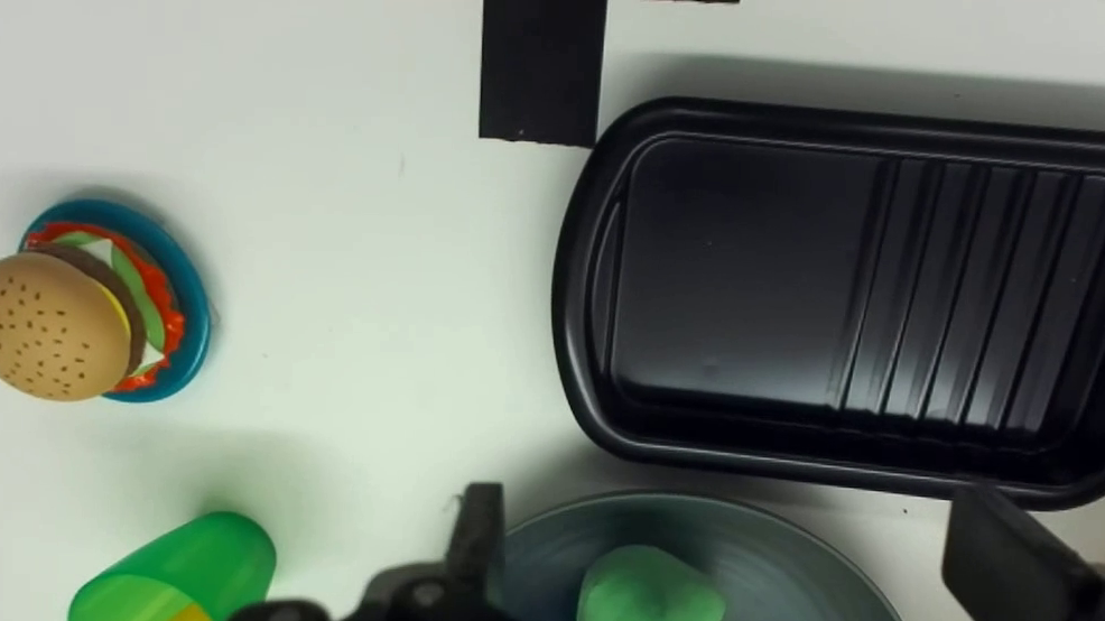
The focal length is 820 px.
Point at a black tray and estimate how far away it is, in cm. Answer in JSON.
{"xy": [739, 269], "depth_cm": 35.4}
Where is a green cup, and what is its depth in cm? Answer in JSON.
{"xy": [168, 615], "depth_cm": 41.9}
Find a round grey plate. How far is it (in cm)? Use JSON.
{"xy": [807, 611], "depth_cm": 41.0}
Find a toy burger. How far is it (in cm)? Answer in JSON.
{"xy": [66, 314], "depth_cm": 33.9}
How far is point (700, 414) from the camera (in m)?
0.380
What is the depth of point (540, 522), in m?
0.382
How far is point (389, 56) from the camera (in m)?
0.342
